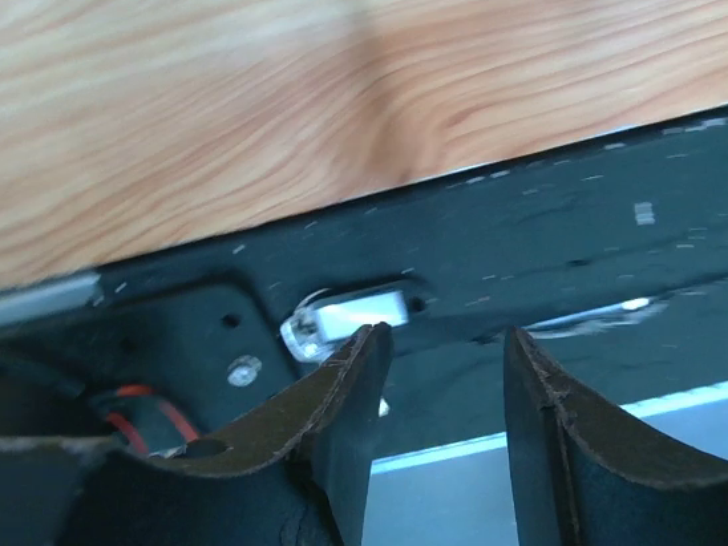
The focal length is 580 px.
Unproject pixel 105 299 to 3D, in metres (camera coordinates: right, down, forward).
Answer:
(-0.090, 0.009, 0.218)

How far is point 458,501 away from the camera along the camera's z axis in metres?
0.275

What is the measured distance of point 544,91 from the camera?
0.549 feet

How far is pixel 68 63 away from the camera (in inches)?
6.82

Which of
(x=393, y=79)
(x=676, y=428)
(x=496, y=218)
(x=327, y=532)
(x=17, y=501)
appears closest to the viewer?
(x=17, y=501)

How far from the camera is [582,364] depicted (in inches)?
8.70

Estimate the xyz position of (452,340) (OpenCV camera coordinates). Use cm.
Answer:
(3.4, 2.6, 21.7)

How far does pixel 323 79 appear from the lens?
170 mm

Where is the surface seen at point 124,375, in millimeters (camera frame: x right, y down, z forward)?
(-90, 39, 232)

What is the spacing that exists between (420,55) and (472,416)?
0.485ft

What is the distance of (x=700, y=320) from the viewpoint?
0.206m

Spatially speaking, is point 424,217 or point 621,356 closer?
point 424,217

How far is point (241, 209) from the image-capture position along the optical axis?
196 millimetres

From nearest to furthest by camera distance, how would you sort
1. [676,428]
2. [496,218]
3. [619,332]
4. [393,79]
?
[393,79]
[496,218]
[619,332]
[676,428]

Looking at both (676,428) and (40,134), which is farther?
(676,428)

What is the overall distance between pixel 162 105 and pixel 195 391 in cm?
11.2

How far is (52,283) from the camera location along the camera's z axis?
217mm

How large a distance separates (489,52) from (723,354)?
0.156 metres

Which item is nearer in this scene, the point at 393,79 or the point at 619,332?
the point at 393,79

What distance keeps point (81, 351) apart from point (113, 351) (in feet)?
0.036

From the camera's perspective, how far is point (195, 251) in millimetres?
205

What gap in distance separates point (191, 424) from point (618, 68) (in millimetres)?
207

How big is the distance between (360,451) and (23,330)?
6.54 inches
